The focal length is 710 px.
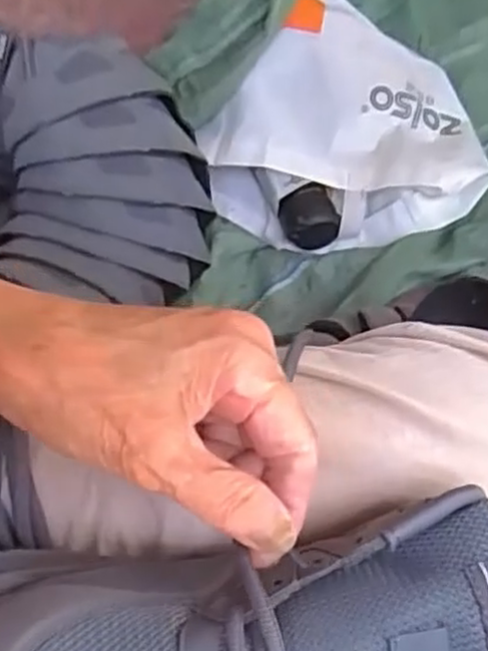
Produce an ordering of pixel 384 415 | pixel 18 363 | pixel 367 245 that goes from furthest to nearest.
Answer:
pixel 367 245, pixel 384 415, pixel 18 363

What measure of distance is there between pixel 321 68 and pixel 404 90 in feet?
0.31

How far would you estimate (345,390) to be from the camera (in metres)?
0.31

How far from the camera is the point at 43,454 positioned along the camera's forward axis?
0.31m

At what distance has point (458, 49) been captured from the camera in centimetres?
90.7

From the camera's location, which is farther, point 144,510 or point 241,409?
point 144,510

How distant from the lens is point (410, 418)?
298mm

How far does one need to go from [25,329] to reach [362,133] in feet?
2.10

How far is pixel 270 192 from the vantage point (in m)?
0.80

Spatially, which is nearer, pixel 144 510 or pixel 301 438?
pixel 301 438

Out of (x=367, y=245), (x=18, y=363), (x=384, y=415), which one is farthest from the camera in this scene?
(x=367, y=245)

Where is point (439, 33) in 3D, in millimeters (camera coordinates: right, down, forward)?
(238, -341, 906)

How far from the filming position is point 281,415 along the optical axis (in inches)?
9.74

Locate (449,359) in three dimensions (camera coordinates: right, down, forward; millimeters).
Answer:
(96, 16, 325)

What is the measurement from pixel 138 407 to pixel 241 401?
0.117ft

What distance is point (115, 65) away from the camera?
2.174ft

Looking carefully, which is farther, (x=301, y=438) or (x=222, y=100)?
(x=222, y=100)

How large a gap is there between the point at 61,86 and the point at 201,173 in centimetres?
13.3

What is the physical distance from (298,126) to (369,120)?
0.08 metres

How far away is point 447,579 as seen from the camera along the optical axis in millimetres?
231

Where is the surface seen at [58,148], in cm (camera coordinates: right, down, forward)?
(-15.5, -14.5, 67.8)

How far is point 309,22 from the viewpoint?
32.21 inches

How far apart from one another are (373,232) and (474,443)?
54.3 cm
